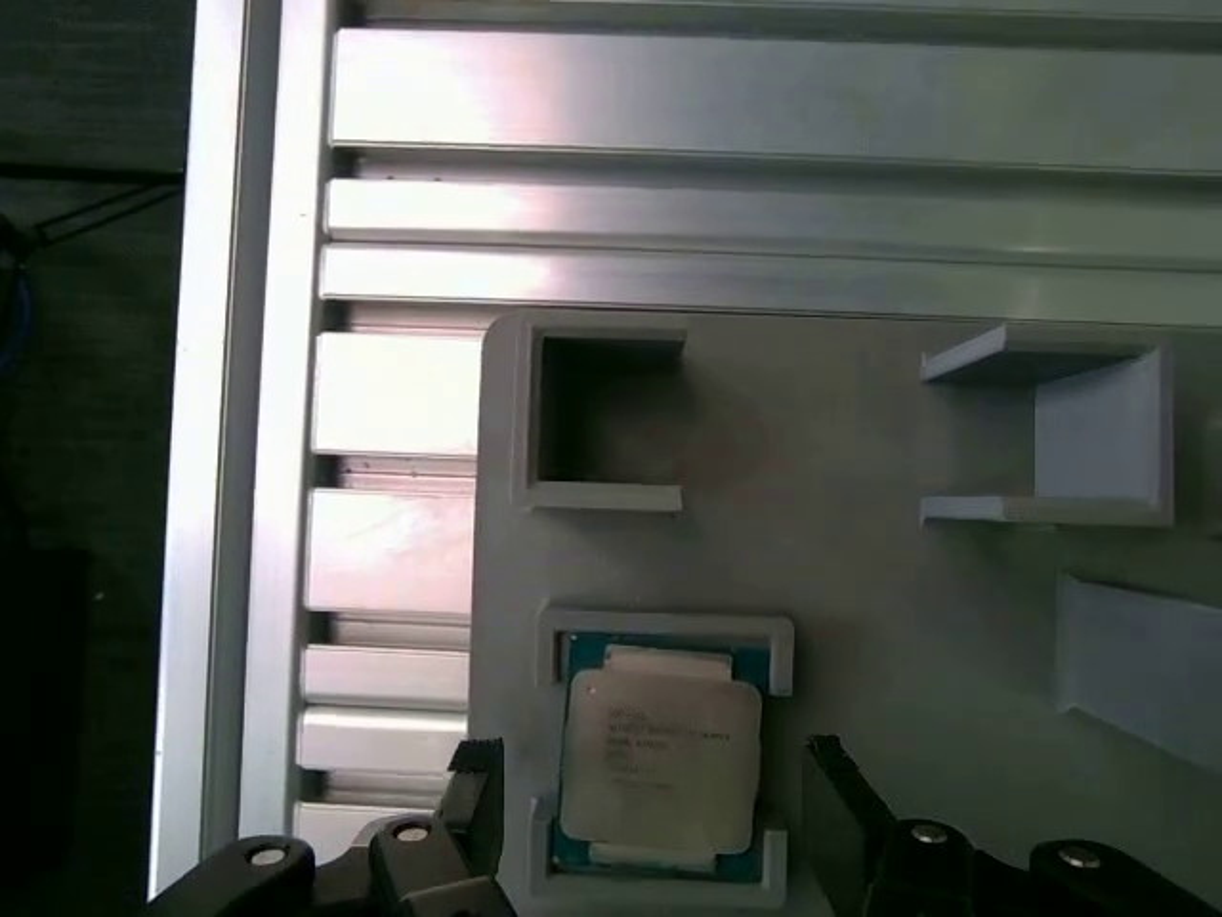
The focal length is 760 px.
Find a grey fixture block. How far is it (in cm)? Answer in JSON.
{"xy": [1100, 390], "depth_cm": 15.7}
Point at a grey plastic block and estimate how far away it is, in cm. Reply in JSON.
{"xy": [1138, 654], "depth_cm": 15.6}
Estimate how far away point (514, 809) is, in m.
0.179
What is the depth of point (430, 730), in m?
0.190
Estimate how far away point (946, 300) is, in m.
0.191
